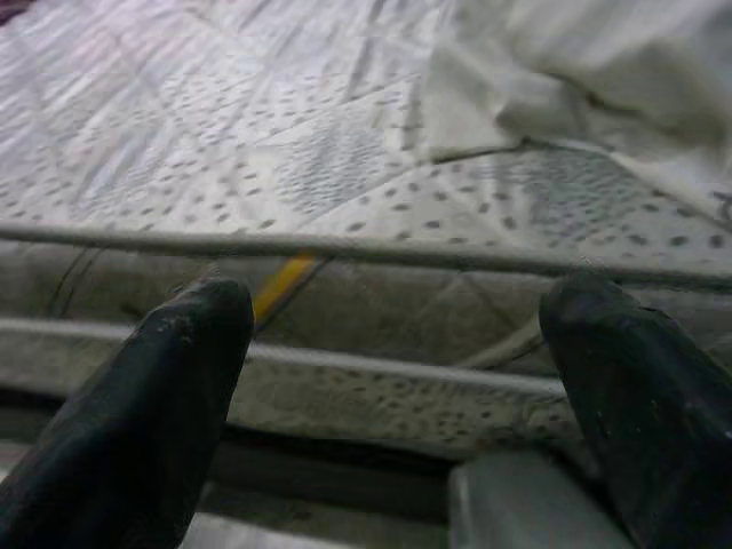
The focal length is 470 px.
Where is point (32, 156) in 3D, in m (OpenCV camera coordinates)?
(-0.269, -0.094, 0.374)

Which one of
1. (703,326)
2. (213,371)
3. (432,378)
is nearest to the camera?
(213,371)

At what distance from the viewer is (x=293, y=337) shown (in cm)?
27.6

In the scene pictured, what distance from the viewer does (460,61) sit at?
277 mm

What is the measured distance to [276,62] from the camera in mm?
417

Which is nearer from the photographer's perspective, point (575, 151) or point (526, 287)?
point (526, 287)

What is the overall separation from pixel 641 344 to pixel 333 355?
22.0 cm

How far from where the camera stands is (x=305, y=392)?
324mm

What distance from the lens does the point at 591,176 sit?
0.256 meters

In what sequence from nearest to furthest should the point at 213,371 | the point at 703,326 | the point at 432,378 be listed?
the point at 213,371 < the point at 703,326 < the point at 432,378

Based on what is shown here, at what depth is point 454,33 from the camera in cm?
27.9

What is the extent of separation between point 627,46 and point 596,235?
8.9 cm

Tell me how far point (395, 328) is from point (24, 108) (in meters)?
0.431

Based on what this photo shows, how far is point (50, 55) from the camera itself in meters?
0.533

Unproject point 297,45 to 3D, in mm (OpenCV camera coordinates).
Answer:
(-66, -213, 436)

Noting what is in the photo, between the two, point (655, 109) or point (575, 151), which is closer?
point (655, 109)

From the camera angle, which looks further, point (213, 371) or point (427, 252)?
point (427, 252)

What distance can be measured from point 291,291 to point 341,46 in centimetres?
26.9

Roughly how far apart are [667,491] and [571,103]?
238 mm

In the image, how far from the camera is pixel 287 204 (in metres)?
0.278

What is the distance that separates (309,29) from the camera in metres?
0.461

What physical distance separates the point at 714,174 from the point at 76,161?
1.352ft

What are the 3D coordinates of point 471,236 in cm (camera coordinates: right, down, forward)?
(5.3, -1.9, 24.0)
